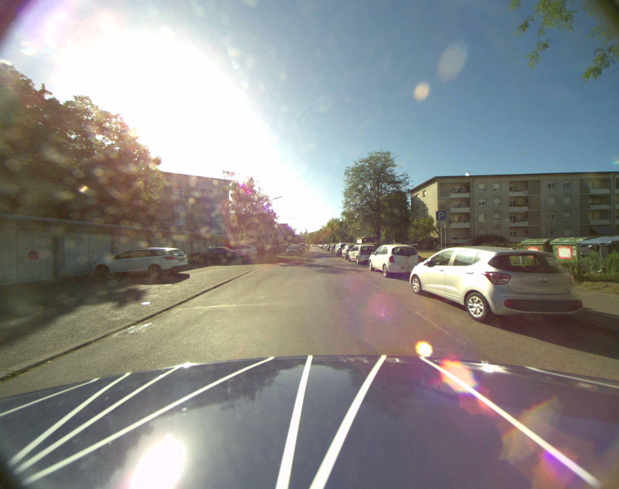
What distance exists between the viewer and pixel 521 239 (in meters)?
39.3

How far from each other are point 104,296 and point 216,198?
44.5m

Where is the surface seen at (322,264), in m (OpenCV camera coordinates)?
(0.90, 1.39, 16.95)

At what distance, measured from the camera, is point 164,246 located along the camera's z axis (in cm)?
1779

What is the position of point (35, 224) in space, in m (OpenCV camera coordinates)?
(-11.44, -0.94, 9.05)

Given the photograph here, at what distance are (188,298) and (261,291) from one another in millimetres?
2433

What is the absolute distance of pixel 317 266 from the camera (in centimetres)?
1551

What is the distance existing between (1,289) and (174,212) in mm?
39713

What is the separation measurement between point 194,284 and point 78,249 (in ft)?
22.9

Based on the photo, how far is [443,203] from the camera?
3947 cm

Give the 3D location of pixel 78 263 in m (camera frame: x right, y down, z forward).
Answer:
(-12.02, 0.88, 11.26)

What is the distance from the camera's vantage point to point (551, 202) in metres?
39.1

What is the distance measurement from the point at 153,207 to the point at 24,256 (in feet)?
62.0

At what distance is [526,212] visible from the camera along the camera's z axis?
40381 millimetres

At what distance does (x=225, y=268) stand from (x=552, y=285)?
53.4 feet

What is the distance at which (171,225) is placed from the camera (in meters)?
43.7

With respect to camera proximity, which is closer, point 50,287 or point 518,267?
point 518,267

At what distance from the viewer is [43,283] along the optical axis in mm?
9747

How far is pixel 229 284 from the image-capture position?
33.8 ft

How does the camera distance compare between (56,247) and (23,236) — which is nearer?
(23,236)

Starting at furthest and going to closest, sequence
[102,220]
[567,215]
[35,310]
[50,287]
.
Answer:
[567,215]
[102,220]
[50,287]
[35,310]

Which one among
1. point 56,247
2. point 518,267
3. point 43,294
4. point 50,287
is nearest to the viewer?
point 518,267

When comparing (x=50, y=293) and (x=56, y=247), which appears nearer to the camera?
(x=50, y=293)
